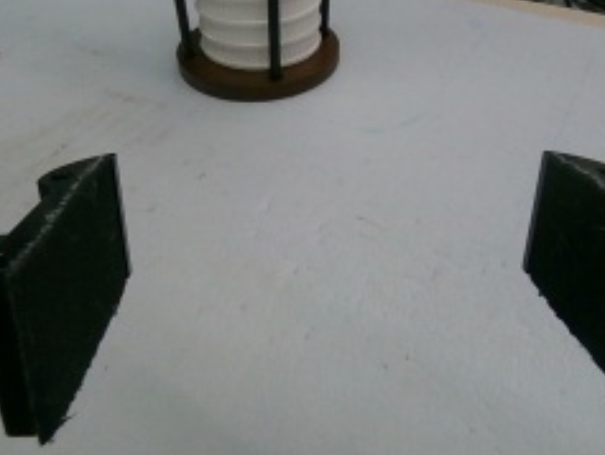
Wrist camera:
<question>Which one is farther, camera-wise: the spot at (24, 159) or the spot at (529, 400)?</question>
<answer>The spot at (24, 159), I'd say.</answer>
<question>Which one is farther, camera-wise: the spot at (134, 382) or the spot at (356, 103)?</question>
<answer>The spot at (356, 103), I'd say.</answer>
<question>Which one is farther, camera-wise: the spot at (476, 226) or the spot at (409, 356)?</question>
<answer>The spot at (476, 226), I'd say.</answer>
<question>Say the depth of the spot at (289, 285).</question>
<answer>Close to 23.0 centimeters.</answer>
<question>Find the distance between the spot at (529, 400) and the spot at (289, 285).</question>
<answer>~9.7 centimeters</answer>
